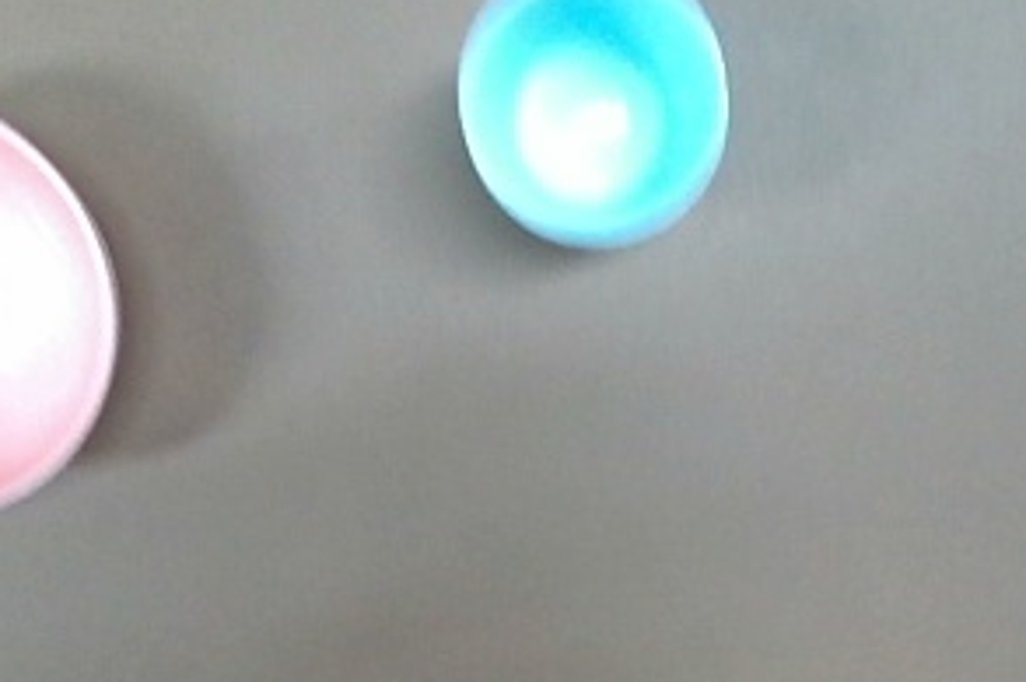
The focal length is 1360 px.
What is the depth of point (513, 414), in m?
0.491
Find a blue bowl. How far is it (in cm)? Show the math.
Position in the image: (593, 110)
Endpoints: (460, 99), (726, 99)
Span in the image = 726 - 460 = 266 px
True span ≈ 8.3 cm
Depth = focal length * true span / span in the image = 1360 * 8.3 / 266 = 42.4 cm
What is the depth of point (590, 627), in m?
0.508
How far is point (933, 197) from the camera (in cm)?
47.6
